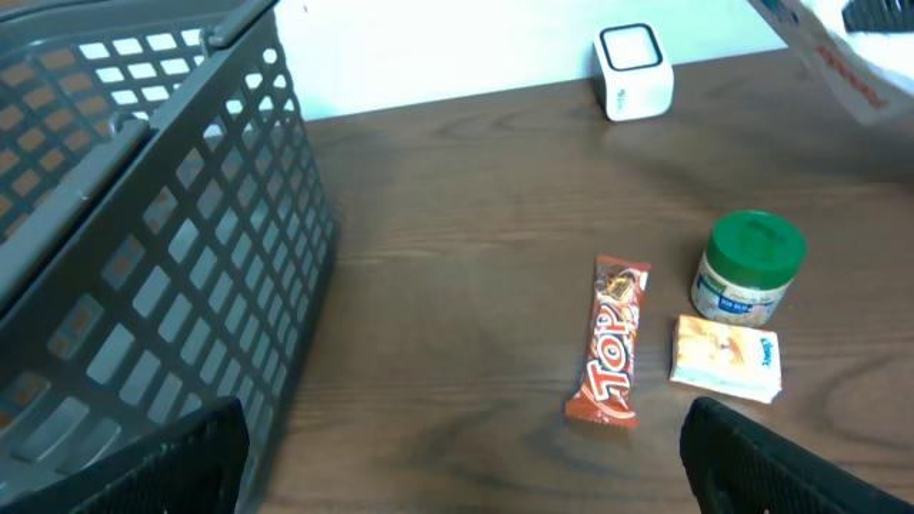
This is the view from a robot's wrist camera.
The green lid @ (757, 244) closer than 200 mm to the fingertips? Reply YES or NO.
NO.
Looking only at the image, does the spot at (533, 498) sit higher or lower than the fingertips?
Lower.
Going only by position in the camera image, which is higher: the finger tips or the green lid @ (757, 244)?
The green lid @ (757, 244).
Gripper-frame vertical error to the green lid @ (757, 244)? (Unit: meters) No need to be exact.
0.08 m down.
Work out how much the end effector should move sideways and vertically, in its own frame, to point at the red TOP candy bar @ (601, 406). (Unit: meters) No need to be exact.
0.11 m to the right and 0.19 m down.
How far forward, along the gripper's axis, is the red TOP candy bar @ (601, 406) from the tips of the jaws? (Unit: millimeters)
Around 204 mm.
